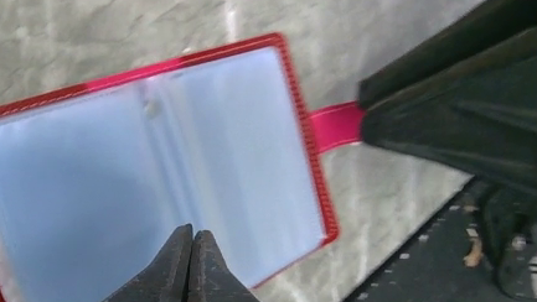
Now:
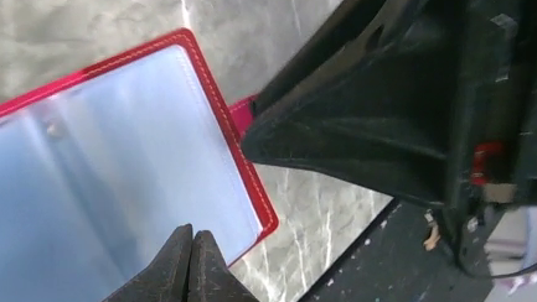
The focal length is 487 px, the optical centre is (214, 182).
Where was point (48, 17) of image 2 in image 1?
[90, 17]
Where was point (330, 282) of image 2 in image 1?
[362, 296]
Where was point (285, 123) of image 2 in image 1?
moved
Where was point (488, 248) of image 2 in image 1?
[532, 266]
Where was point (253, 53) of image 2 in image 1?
[298, 57]
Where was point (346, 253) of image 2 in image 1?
[382, 266]
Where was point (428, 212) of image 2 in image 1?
[471, 226]
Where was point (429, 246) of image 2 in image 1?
[470, 263]
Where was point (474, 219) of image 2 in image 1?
[520, 237]
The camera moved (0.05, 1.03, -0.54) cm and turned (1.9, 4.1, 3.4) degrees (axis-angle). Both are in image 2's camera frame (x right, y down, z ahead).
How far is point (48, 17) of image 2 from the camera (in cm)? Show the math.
Match in image 1: (90, 17)
Lens distortion: small
Corrected for the turn = (90, 17) rotated by (-1.9, -4.1, -3.4) degrees = (44, 40)
Shift in y = 40 - 17 = 23 px
Pixels from centre = 40 - 182 = -142 px
Depth = (focal length * move down - pixels from centre * move ahead) / shift = (487 * 1.03 - (-142) * (-0.54)) / 23 = (501.61 - 76.68) / 23 = 424.93 / 23 = 18.5 cm
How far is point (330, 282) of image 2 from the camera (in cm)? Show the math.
Match in image 1: (362, 296)
Lens distortion: small
Corrected for the turn = (362, 296) rotated by (-1.9, -4.1, -3.4) degrees = (333, 303)
Shift in y = 303 - 282 = 21 px
Pixels from centre = 303 - 182 = 121 px
Depth = (focal length * move down - pixels from centre * move ahead) / shift = (487 * 1.03 - 121 * (-0.54)) / 21 = (501.61 - (-65.34)) / 21 = 566.95 / 21 = 27.0 cm
